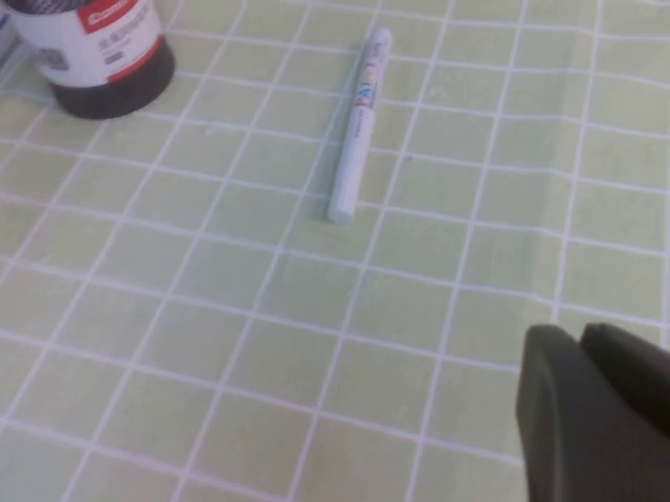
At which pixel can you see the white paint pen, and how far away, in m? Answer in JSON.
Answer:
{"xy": [355, 137], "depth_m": 0.375}

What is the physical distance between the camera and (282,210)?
0.355 meters

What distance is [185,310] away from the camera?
325 mm

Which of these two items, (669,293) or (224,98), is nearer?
(669,293)

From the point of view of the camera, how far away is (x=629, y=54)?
1.277 feet

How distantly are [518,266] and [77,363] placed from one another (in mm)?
225

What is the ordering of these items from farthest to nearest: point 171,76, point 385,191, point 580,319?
1. point 171,76
2. point 385,191
3. point 580,319

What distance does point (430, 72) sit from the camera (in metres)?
0.401

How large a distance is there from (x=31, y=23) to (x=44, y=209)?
0.342 feet

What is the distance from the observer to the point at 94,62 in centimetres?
37.7

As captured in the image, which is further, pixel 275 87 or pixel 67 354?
pixel 275 87

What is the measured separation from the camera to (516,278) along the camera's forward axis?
31.4 cm

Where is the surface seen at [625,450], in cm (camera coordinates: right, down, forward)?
(3.7, 2.4, 7.9)

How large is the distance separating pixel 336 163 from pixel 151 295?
0.423 feet

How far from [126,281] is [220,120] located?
123mm

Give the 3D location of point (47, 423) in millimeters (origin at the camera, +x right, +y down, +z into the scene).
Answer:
(-131, 78, 300)

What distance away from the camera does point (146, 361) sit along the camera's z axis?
0.312m

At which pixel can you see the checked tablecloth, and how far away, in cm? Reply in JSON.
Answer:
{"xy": [210, 315], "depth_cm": 32.2}

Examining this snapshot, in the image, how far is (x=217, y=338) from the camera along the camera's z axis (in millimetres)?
315
